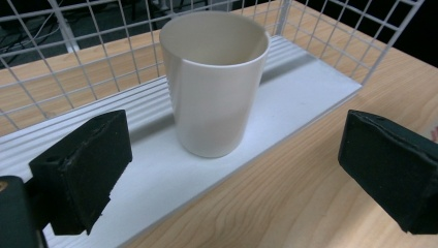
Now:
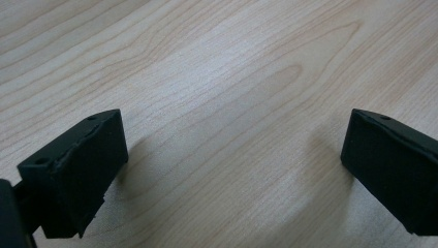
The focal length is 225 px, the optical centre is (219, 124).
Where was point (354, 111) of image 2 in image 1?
on the gripper
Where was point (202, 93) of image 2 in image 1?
out of view
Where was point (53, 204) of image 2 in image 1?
on the gripper
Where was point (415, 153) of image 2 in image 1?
on the gripper
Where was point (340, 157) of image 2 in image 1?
on the gripper
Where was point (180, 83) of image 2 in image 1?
out of view
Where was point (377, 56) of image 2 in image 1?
out of view
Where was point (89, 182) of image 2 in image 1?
on the gripper
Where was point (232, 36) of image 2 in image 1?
out of view
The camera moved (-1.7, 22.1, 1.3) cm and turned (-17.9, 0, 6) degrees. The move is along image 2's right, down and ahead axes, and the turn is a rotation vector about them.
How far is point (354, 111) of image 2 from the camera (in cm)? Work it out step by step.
Same point in image 1: it moves with the camera, so can't triangulate
Depth ≈ 8.1 cm
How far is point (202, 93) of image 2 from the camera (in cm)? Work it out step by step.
Same point in image 1: out of view, so can't triangulate
Depth ≈ 11.0 cm
